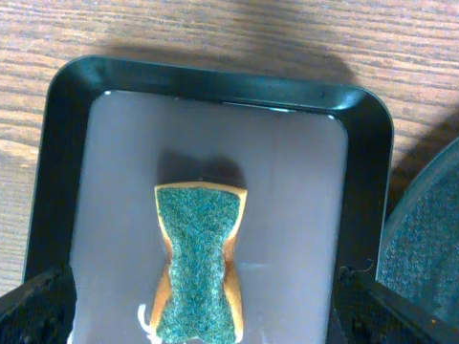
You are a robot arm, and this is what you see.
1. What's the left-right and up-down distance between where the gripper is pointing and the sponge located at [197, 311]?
Aiming the tool tip at the sponge located at [197, 311] without moving forward requires 0.004 m to the left and 0.071 m down.
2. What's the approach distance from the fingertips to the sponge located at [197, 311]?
Projected onto the approach axis, the distance from the fingertips to the sponge located at [197, 311] comes to 0.048 m.
